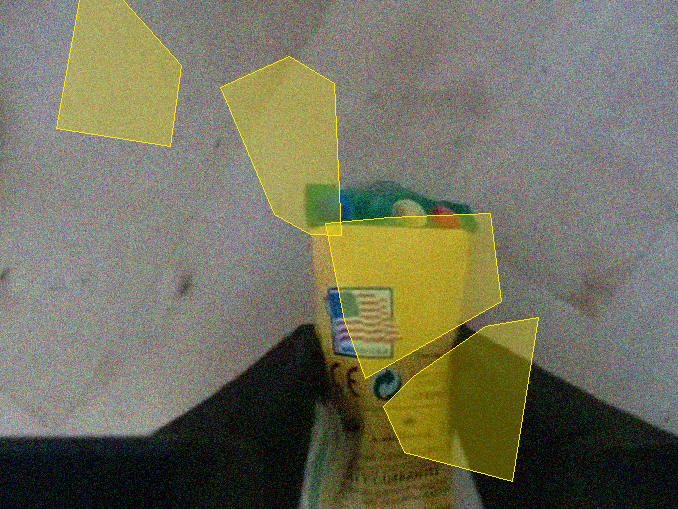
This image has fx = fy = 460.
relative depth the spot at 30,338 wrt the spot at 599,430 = 6 cm
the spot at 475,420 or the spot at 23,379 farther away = the spot at 23,379
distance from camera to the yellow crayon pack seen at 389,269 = 8 cm
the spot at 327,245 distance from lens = 8 cm
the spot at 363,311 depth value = 8 cm
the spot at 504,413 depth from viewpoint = 7 cm
